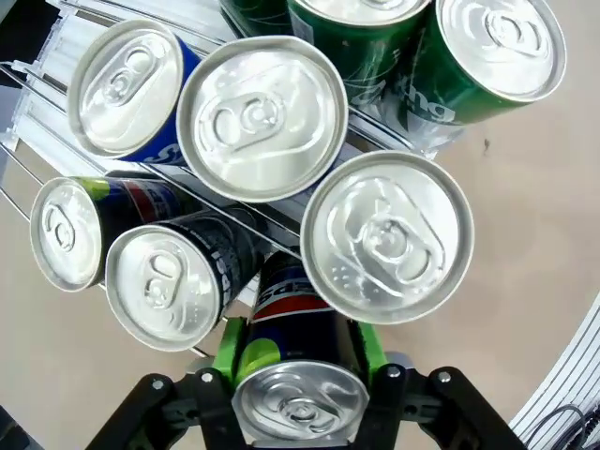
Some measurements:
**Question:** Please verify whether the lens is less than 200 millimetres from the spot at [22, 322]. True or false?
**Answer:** False.

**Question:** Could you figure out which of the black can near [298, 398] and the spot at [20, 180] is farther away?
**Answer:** The spot at [20, 180].

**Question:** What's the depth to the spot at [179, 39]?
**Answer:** 96 millimetres.

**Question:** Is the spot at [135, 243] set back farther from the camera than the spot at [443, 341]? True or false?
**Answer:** False.

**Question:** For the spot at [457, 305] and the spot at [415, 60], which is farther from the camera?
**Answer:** The spot at [457, 305].

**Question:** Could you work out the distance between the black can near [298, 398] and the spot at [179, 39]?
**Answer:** 128 millimetres.

